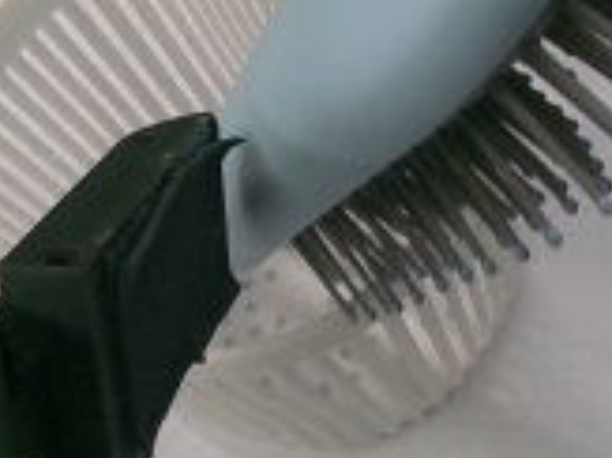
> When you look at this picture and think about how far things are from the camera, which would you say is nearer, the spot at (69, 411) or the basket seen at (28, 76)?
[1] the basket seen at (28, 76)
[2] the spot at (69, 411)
2
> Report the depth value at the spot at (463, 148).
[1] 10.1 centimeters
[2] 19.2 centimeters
1
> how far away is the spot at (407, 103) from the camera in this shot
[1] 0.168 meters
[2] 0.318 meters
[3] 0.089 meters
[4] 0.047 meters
3
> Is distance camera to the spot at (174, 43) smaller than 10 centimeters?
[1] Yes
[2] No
2
